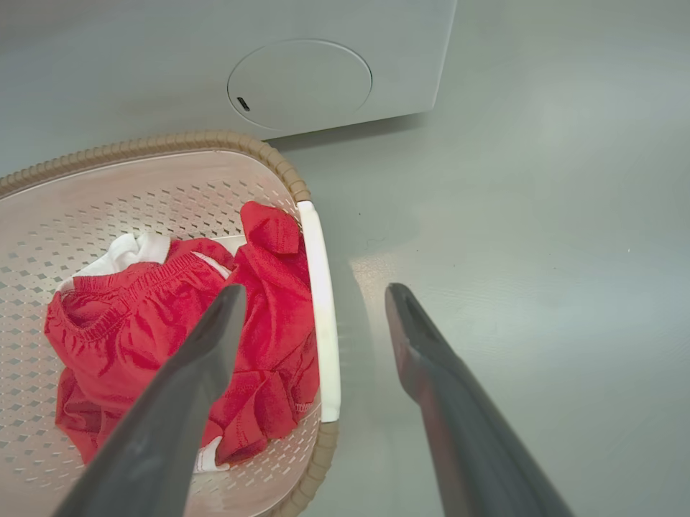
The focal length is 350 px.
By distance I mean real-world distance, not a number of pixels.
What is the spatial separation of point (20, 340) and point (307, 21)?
333 millimetres

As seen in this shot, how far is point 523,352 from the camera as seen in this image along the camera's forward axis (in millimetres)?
304

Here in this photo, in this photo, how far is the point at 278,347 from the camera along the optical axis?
25.6 centimetres

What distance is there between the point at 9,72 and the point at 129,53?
0.085 metres

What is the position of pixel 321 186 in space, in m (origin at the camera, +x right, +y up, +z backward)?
(-0.024, 0.073, -0.367)

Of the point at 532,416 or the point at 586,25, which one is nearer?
the point at 532,416

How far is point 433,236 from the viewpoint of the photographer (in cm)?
33.8

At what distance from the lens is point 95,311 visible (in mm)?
282

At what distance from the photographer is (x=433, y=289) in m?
0.325

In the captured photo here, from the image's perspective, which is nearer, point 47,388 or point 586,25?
point 47,388

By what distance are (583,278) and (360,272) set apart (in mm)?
192

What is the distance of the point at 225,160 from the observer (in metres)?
0.240

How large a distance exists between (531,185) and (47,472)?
0.466m

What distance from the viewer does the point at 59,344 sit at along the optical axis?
280 millimetres

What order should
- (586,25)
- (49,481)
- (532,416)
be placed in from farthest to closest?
1. (586,25)
2. (532,416)
3. (49,481)

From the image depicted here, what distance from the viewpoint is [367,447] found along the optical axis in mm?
302

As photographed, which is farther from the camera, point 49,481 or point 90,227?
point 90,227

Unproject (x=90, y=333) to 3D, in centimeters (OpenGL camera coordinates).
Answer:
(-20.2, -5.9, -26.6)

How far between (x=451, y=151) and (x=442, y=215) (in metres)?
0.066

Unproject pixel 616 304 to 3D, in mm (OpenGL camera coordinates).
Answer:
(228, -39, -300)

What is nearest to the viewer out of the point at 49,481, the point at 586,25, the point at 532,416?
the point at 49,481

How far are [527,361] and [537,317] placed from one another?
0.039 m

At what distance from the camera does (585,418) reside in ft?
0.940
